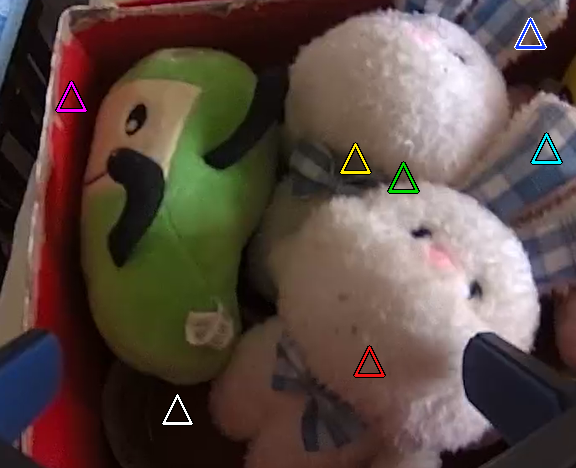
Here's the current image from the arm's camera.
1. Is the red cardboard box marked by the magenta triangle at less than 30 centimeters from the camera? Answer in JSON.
{"answer": true}
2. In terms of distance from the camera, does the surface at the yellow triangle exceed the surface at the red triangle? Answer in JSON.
{"answer": true}
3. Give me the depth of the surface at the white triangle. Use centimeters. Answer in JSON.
{"answer_cm": 24.8}
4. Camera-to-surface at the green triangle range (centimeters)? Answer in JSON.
{"answer_cm": 19.6}
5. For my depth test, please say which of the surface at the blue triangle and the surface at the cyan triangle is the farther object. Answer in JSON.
{"answer": "surface at the blue triangle"}
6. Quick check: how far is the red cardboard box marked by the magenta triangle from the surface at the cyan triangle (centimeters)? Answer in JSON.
{"answer_cm": 17.3}
